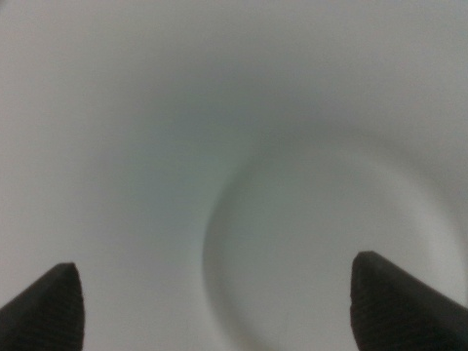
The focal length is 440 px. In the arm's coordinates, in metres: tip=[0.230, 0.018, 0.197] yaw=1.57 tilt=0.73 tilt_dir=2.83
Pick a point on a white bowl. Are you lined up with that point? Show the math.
White bowl: pixel (333, 245)
Where the gripper would land if lowered vertically: (142, 311)
Offset right in the image ≈ 0.139 m
Offset up in the image ≈ 0.044 m
Image right, in the arm's axes = (cos(yaw), sin(yaw)) = (cos(1.57), sin(1.57)) = (0.001, 1.000)
Image up, in the arm's axes = (-sin(yaw), cos(yaw)) = (-1.000, 0.001)
Move = offset right · image right + offset up · image up = 0.139 · (0.001, 1.000) + 0.044 · (-1.000, 0.001) = (-0.044, 0.139) m
New position = tip + move = (0.230, 0.018) + (-0.044, 0.139) = (0.186, 0.157) m
Length of the move = √((-0.044)² + 0.139²) = 0.146 m
Lined up (within 0.02 m)? 0.146 ≥ 0.02, so no
